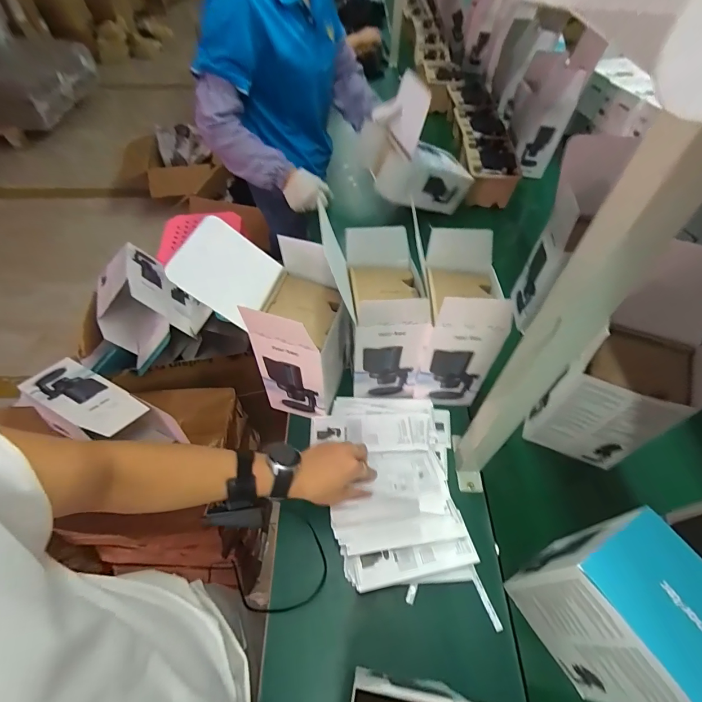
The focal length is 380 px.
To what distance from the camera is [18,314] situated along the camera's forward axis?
183.5 centimetres

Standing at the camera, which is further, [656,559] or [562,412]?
[562,412]

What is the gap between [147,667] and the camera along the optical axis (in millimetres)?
314

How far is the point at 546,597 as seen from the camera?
0.47m

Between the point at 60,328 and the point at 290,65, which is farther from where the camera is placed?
the point at 60,328

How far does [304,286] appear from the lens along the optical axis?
0.64 m

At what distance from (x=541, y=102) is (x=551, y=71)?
7.9 centimetres

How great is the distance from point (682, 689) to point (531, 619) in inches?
8.06

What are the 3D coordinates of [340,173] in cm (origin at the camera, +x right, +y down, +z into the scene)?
(-3.4, -55.5, 118.2)

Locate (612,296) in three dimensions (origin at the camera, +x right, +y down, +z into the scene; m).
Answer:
(0.209, -0.044, 0.302)

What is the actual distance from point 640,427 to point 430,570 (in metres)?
0.37

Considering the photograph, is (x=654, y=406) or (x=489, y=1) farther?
(x=489, y=1)

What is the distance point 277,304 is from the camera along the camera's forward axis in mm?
584

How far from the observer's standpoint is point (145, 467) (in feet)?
1.32

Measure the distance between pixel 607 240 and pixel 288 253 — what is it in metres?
0.44

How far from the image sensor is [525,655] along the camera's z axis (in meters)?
0.61

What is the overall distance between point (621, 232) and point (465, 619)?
54.6cm

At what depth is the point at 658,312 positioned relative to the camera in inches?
22.67

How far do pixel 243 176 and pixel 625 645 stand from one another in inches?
40.23

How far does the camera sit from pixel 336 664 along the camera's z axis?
53.4cm

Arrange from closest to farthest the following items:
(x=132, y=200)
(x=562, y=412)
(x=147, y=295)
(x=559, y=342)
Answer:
(x=559, y=342)
(x=562, y=412)
(x=147, y=295)
(x=132, y=200)

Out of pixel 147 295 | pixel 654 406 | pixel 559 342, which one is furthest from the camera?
pixel 147 295

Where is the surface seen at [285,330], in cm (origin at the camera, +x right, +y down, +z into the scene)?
(-8.7, -2.8, 50.8)
